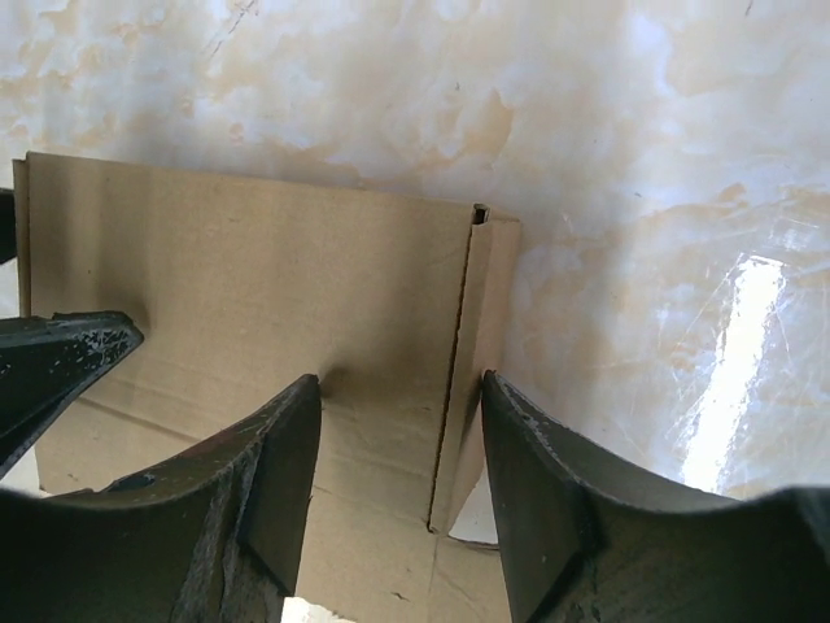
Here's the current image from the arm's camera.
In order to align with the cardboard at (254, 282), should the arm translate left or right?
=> Looks like left.
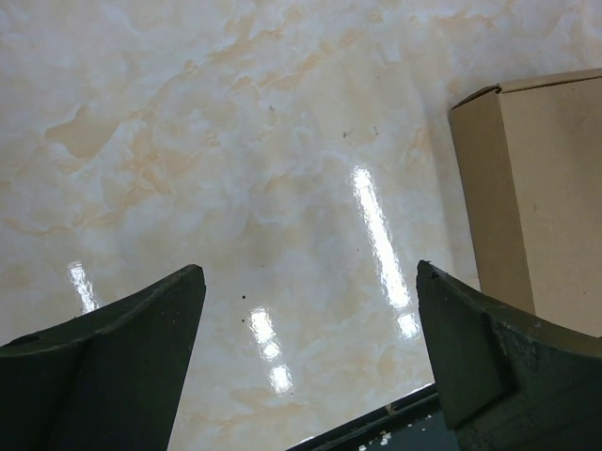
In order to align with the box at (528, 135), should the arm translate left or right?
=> Looks like right.
